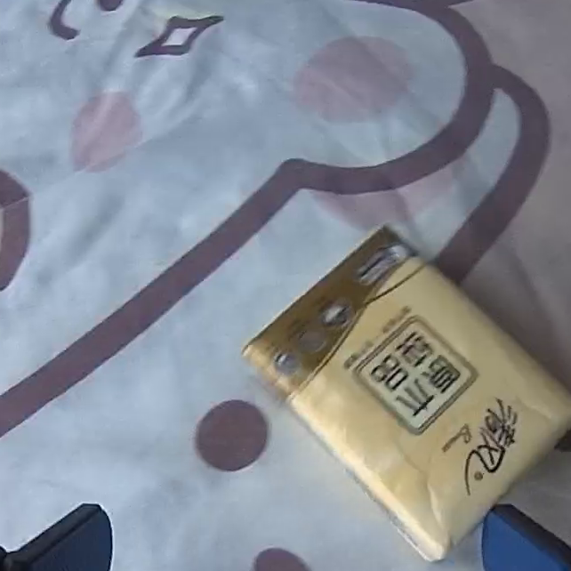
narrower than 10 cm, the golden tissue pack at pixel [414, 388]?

Yes

